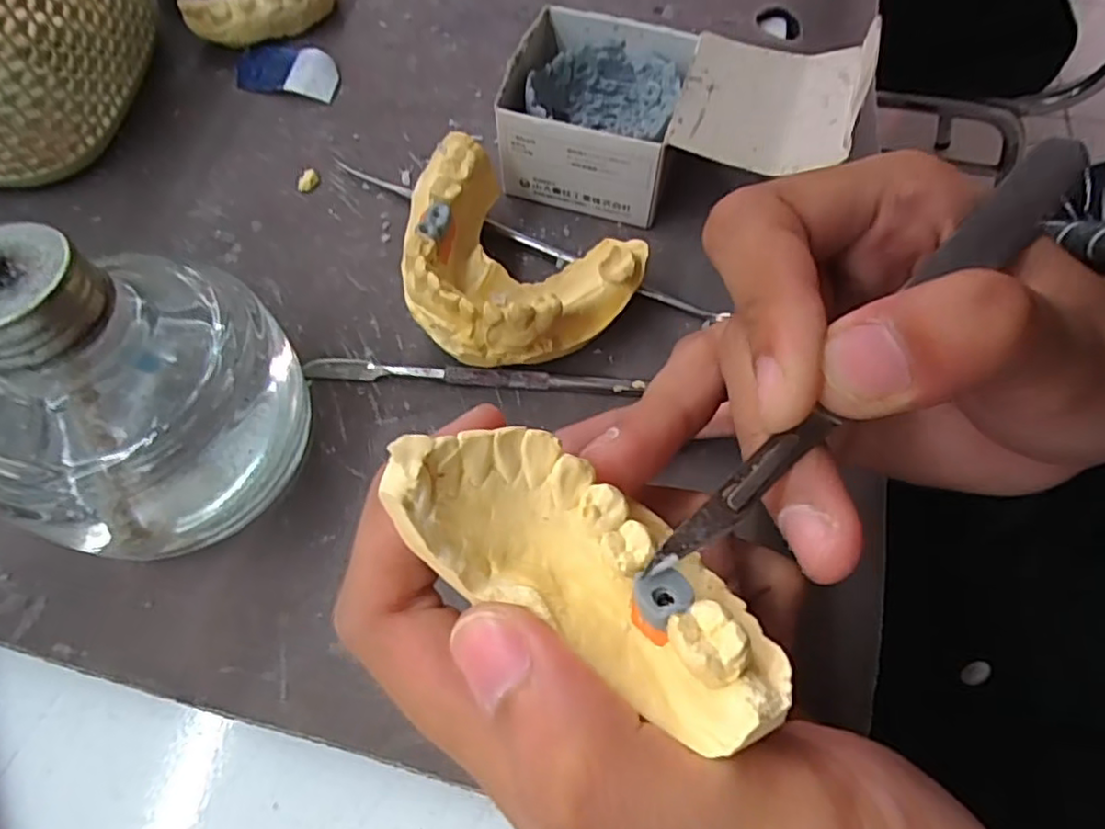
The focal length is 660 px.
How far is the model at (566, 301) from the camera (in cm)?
19.3
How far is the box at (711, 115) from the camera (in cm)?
21.9
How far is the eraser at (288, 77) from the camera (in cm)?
25.4
